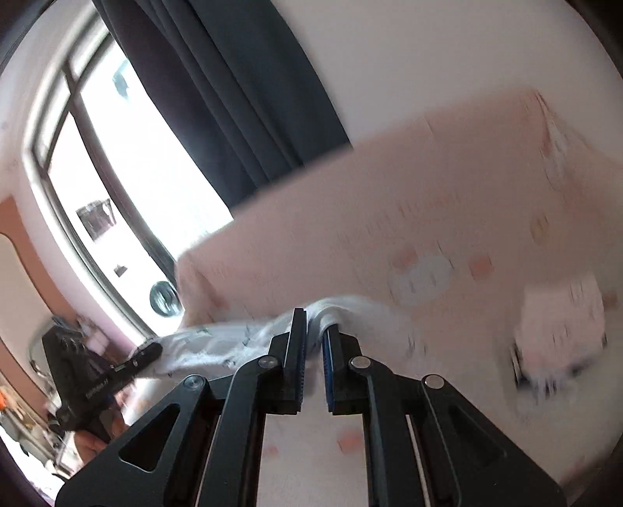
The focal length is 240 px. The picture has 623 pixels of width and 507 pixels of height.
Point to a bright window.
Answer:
(129, 187)

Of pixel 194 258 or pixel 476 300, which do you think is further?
pixel 194 258

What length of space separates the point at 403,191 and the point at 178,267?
743 mm

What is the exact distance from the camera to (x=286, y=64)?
1.910 ft

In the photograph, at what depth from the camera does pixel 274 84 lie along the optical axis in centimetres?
62.3

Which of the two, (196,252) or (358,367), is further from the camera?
(196,252)

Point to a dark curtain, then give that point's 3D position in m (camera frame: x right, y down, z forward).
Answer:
[234, 98], at (-0.252, -0.535, 0.638)

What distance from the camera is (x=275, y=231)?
65.4 cm

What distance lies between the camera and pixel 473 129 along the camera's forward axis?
0.473 meters

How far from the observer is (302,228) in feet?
2.108

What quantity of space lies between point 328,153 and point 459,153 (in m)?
0.426

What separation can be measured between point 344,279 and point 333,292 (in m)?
0.048

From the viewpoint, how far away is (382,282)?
2.061 ft

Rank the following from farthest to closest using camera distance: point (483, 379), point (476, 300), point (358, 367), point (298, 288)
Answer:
point (298, 288) > point (476, 300) > point (483, 379) > point (358, 367)

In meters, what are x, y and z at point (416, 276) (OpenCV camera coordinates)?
(0.285, 0.047, 0.599)

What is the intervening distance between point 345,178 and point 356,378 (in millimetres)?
580

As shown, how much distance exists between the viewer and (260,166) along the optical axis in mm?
787

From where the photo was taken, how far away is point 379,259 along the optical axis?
0.623 metres

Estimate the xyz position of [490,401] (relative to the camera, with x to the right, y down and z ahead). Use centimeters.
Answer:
(34.0, 26.7, 29.4)
